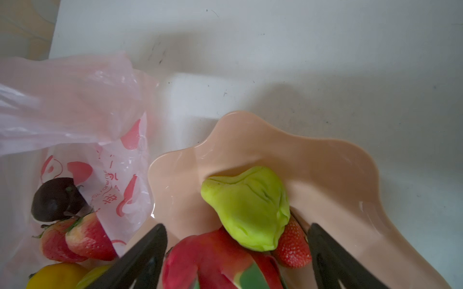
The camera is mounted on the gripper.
Question: Exceeds 100 millimetres in width: the pear? True or false?
Answer: false

